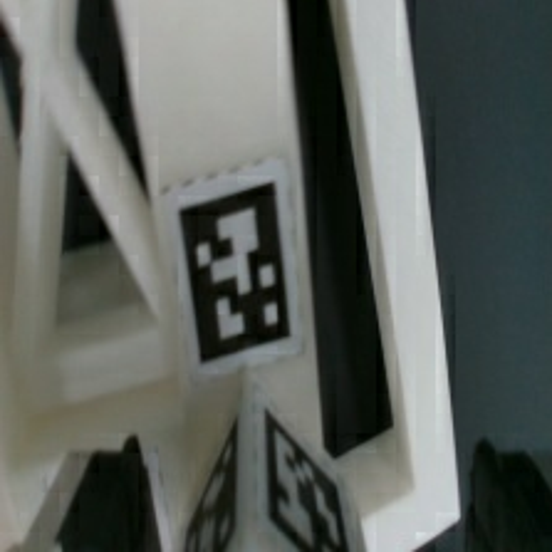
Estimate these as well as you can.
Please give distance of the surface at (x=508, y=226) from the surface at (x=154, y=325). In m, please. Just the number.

0.176

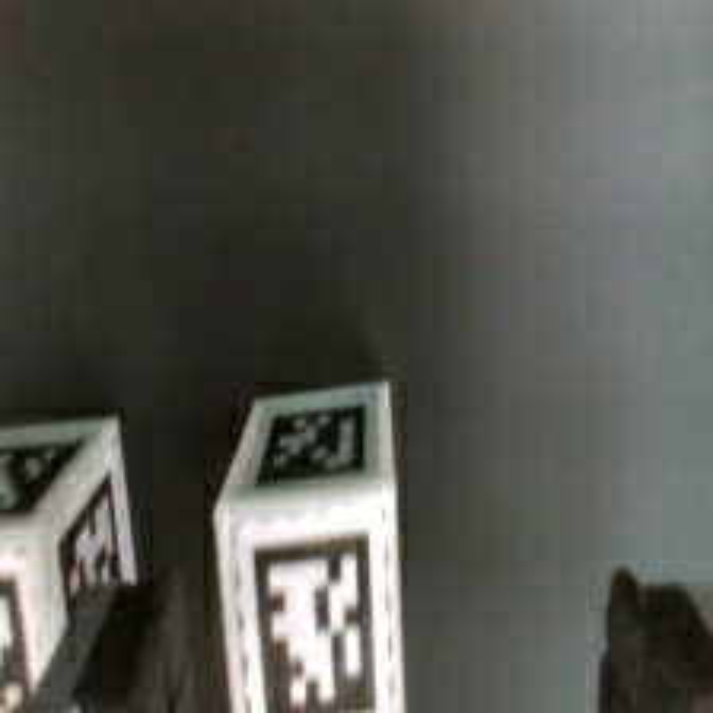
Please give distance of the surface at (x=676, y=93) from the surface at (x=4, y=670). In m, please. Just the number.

0.144

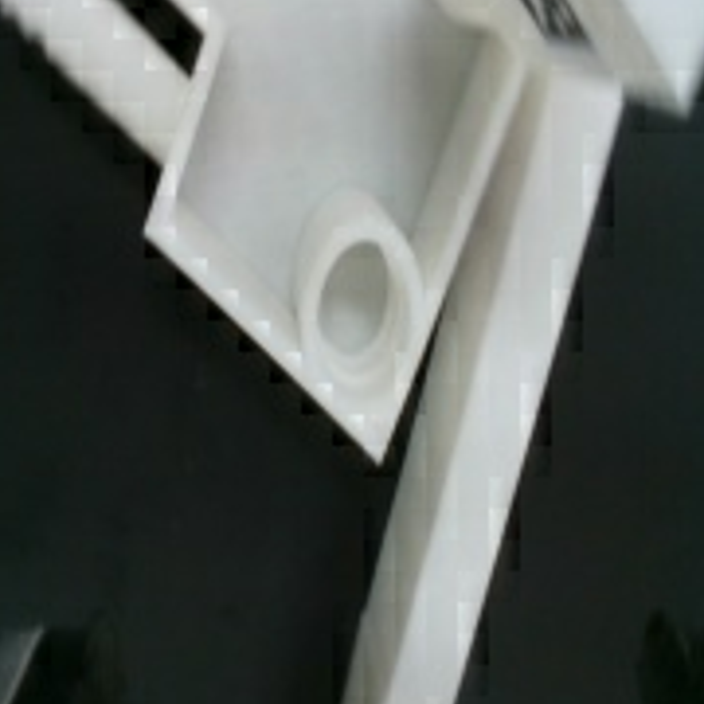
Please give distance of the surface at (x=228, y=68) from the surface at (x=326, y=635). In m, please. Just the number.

0.108

